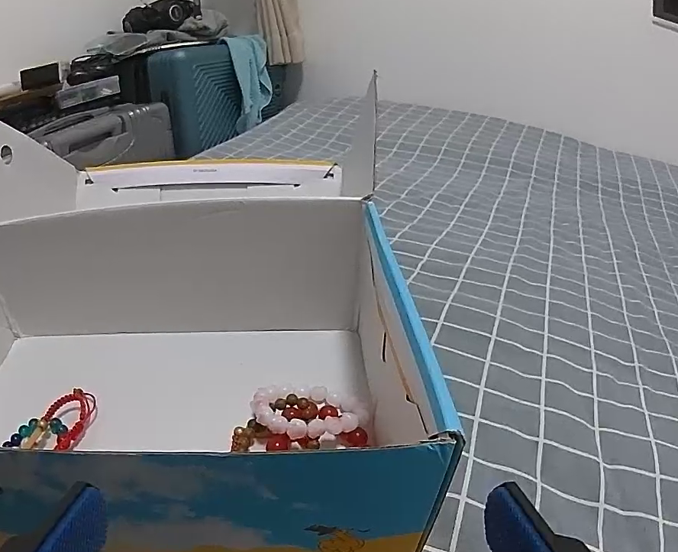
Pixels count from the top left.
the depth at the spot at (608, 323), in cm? It's roughly 44.1 centimeters from the lens.
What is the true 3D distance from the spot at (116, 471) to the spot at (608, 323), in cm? Approximately 47.4 centimeters.
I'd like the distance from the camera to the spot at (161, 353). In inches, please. It's roughly 14.2 inches from the lens.
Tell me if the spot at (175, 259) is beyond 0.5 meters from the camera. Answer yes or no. No
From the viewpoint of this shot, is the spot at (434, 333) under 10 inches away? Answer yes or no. No
